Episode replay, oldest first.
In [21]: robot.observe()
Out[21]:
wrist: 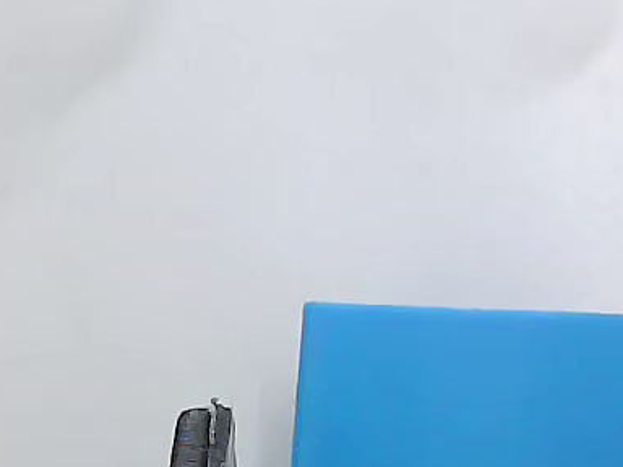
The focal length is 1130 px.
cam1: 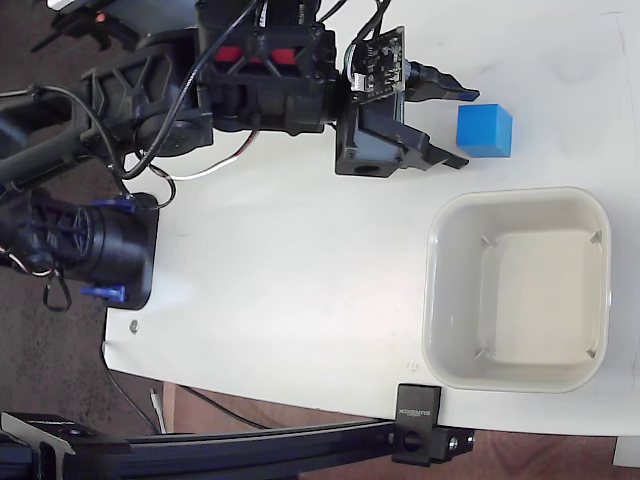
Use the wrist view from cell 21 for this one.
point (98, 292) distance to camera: 181 millimetres
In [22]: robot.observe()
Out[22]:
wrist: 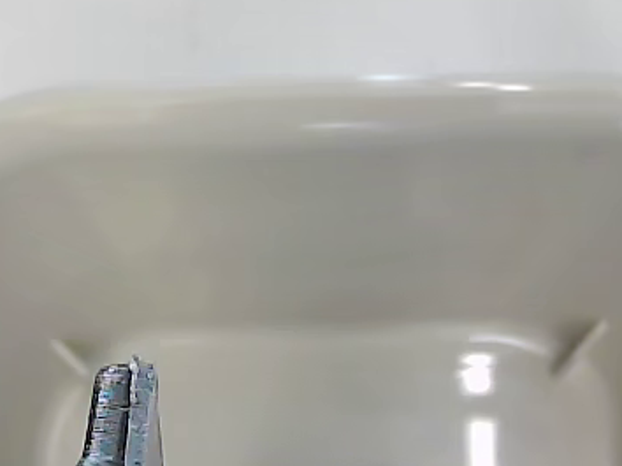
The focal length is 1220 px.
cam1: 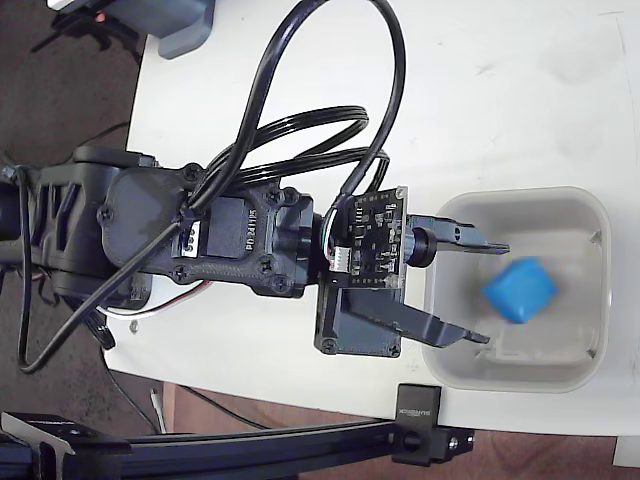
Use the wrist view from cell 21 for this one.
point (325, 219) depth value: 182 millimetres
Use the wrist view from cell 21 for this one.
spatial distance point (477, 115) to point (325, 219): 32 millimetres
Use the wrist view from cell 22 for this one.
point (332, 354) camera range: 298 millimetres
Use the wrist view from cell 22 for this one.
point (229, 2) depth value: 331 millimetres
